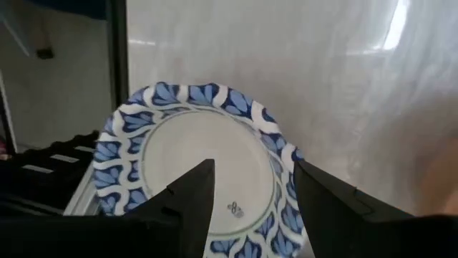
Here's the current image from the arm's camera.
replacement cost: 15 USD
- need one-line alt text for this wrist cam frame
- A robot gripper's view of tableware on a shiny pale surface.
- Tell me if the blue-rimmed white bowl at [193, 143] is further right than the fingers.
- No
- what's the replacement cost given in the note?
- 15 USD
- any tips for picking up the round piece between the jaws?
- grip the rim gently, keep it level
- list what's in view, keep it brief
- patterned plate, black gripper jaws, pale shiny surface, dark object at left
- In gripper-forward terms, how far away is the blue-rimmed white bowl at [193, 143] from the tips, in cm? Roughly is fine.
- Roughly 8 cm.
